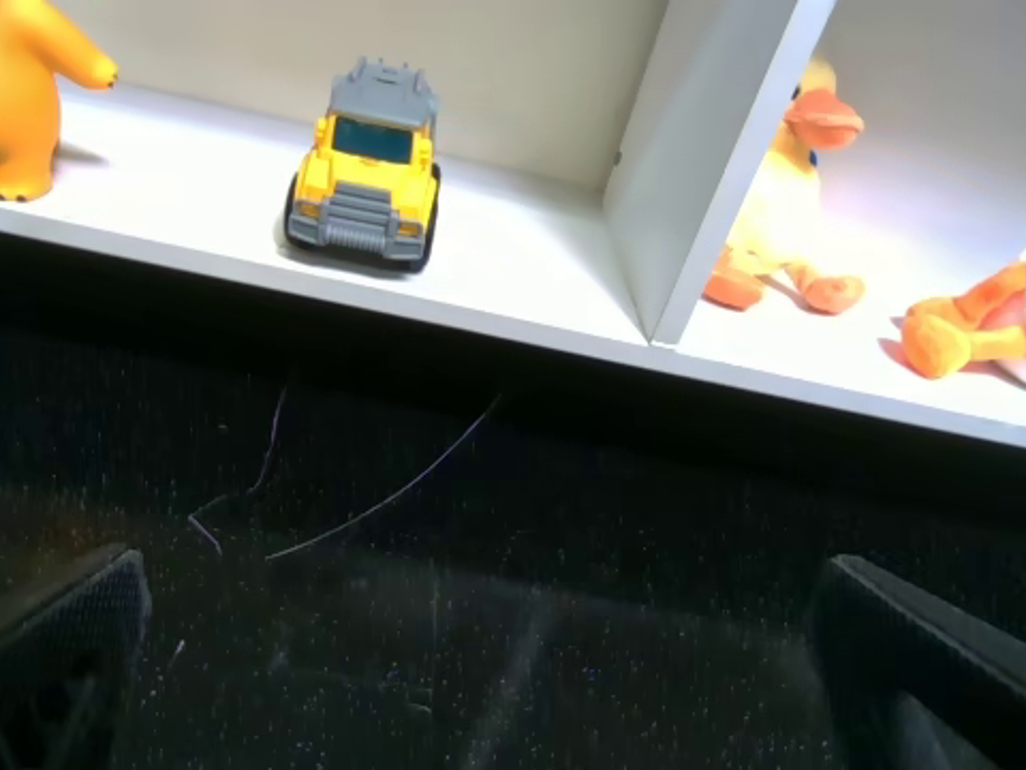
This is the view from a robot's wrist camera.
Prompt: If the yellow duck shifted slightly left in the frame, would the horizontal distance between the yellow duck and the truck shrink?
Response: yes

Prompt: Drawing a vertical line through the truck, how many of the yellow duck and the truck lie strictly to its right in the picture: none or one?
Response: one

